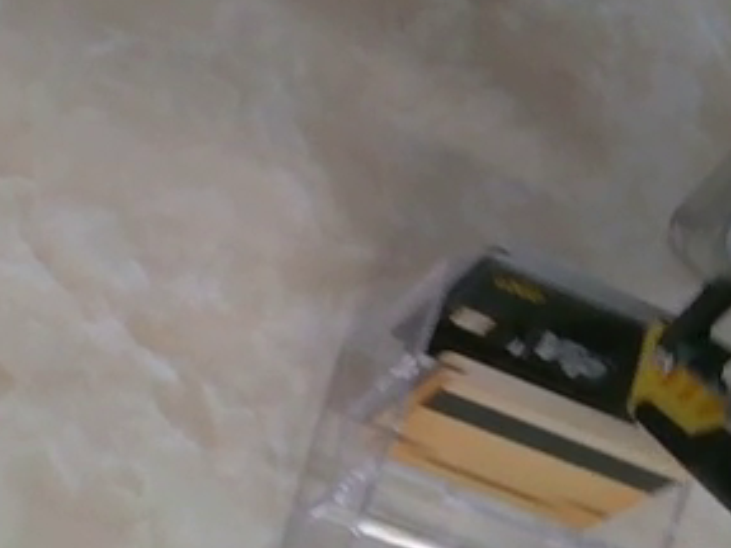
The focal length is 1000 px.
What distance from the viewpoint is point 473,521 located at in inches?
14.30

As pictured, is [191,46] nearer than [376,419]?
No

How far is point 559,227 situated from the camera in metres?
0.408

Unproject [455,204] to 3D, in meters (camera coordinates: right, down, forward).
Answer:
(0.033, -0.027, 0.391)

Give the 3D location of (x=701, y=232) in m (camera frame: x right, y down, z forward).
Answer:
(0.060, -0.008, 0.193)

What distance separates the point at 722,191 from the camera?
19.8cm

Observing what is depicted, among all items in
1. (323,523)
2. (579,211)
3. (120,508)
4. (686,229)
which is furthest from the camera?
(579,211)

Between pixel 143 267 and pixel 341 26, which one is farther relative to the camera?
pixel 341 26

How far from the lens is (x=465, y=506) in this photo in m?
0.361

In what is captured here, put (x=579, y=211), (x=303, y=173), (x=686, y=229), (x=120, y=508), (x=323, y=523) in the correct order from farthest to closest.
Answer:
1. (x=579, y=211)
2. (x=303, y=173)
3. (x=323, y=523)
4. (x=120, y=508)
5. (x=686, y=229)

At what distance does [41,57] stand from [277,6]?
0.093 metres

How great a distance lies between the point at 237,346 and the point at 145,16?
0.408 feet

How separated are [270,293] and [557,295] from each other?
100 millimetres

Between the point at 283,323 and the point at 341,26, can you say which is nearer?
the point at 283,323

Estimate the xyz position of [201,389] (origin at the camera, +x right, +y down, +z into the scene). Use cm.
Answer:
(-5.6, 3.9, 33.7)

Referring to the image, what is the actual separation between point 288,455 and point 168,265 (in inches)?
3.04

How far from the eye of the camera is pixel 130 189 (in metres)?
0.341

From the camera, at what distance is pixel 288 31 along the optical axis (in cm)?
37.7

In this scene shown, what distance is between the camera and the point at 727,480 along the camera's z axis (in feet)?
0.803

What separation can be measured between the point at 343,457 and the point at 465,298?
77mm

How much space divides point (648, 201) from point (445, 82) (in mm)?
98

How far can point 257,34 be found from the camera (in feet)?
1.219

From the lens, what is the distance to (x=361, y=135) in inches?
15.00
